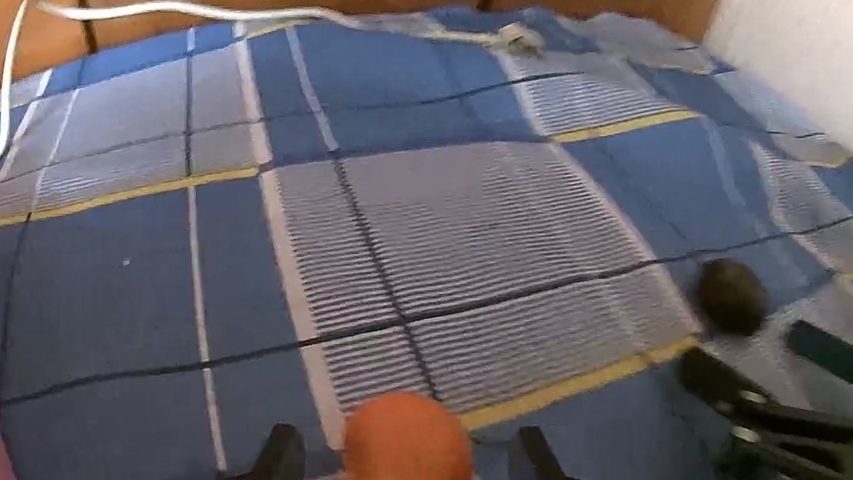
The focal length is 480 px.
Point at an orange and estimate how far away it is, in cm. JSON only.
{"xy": [408, 463], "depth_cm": 11.7}
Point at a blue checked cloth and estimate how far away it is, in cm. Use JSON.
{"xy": [269, 296], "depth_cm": 18.3}
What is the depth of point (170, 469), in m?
0.136
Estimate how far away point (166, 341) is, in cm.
16.4
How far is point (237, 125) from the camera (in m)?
0.250
